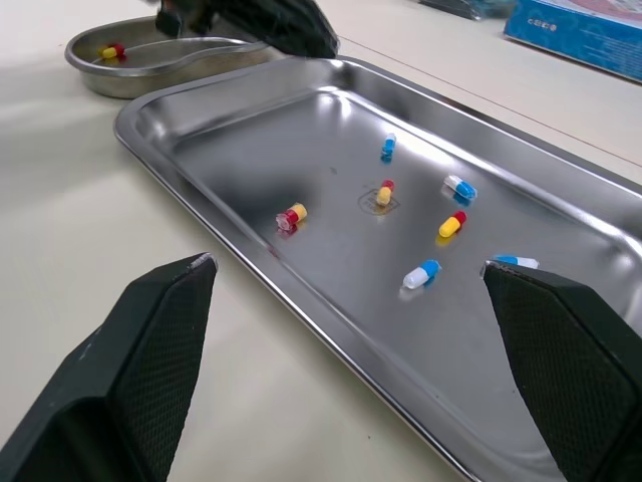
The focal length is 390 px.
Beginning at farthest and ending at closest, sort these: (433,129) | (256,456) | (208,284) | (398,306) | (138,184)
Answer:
(433,129) → (138,184) → (398,306) → (256,456) → (208,284)

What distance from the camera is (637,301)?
0.192m

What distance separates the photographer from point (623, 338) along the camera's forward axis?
0.205 feet

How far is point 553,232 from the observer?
0.226 meters

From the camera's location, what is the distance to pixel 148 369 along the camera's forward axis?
0.064m

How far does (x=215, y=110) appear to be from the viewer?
276 millimetres

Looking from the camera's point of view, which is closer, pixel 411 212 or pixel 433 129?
pixel 411 212

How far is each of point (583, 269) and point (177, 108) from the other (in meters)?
0.265

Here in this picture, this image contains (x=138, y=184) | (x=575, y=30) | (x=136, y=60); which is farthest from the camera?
(x=575, y=30)

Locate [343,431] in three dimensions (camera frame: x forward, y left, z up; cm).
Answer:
(13.6, -0.8, -6.6)

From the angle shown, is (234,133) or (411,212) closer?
(411,212)

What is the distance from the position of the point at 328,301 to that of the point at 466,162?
163mm

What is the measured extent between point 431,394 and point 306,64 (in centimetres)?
26.8

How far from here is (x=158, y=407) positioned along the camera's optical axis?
6.7 cm

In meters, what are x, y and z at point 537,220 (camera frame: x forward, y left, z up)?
(0.234, -0.131, 0.014)

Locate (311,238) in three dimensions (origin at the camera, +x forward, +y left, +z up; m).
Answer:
(0.205, 0.004, 0.003)

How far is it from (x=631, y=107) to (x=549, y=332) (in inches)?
16.70

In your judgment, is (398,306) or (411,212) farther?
(411,212)

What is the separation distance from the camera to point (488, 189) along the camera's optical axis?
0.253 meters

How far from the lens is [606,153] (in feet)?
0.994

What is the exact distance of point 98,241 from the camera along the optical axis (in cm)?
19.0

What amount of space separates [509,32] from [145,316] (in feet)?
1.830

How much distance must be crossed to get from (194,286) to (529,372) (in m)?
0.073
